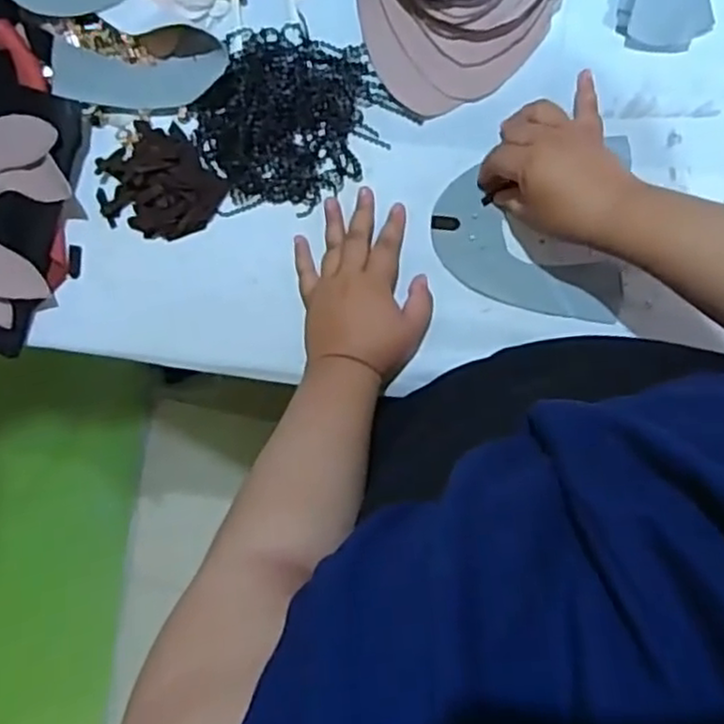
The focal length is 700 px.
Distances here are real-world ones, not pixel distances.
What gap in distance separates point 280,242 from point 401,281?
0.12 metres

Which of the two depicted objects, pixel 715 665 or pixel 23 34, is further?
pixel 23 34

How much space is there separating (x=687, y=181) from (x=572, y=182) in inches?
5.57

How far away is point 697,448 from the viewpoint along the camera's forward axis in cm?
26.3

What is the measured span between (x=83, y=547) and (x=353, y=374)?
3.333ft

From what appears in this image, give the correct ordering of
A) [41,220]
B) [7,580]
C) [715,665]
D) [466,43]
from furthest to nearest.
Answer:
[7,580] > [41,220] > [466,43] > [715,665]

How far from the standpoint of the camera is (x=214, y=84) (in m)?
0.62

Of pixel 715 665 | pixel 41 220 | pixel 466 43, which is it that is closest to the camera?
pixel 715 665

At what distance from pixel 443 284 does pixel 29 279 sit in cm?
38.9

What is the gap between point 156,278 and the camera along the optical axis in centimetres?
66.6

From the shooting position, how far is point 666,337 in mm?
590

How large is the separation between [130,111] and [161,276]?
0.16m

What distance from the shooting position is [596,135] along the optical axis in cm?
54.8

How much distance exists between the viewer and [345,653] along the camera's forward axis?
26.7cm

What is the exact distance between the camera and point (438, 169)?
614 millimetres

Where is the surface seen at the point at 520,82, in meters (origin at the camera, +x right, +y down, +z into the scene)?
(0.137, -0.241, 0.590)

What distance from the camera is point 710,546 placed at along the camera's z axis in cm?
23.5

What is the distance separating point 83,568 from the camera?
4.535ft

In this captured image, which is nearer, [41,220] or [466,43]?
[466,43]

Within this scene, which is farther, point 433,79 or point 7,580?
point 7,580

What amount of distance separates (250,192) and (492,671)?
0.50 meters

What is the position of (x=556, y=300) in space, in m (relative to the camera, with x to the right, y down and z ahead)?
(0.169, -0.054, 0.603)

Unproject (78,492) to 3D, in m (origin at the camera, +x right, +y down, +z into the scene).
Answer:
(-0.527, 0.240, 1.328)
